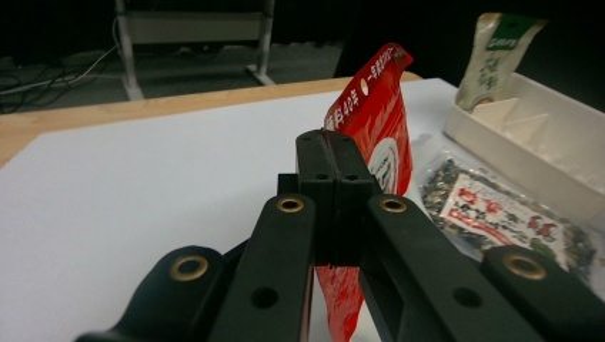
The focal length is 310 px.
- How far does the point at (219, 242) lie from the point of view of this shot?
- 25.8 cm
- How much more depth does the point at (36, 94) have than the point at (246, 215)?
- 116.3 cm
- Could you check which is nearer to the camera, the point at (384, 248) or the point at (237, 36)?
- the point at (384, 248)
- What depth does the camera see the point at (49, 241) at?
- 22.8 cm
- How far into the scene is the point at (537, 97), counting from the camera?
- 47.7 cm
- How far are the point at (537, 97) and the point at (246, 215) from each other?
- 48.4 cm
